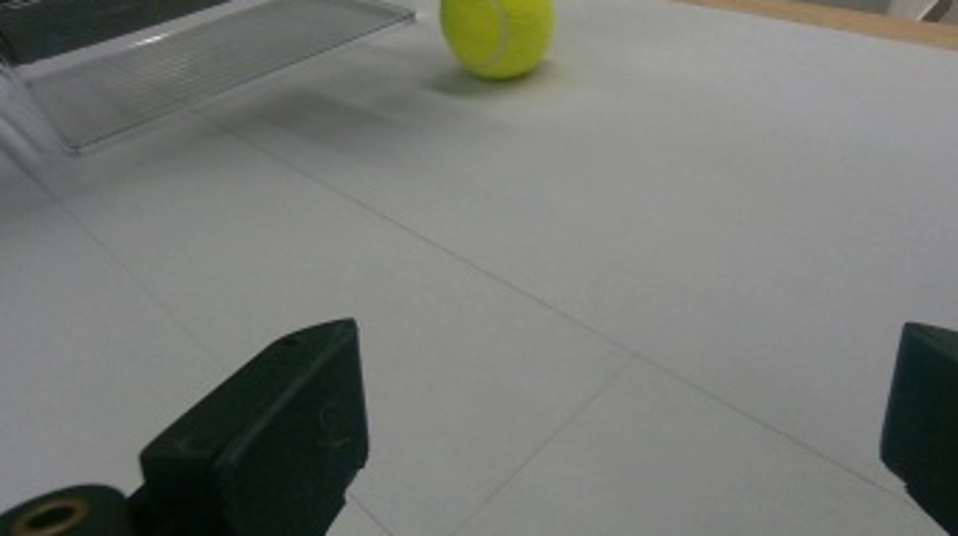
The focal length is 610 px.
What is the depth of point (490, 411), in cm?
19.5
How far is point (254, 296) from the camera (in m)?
0.247
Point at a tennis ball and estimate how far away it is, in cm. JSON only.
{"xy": [495, 15], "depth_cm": 33.2}
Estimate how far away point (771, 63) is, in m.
0.358
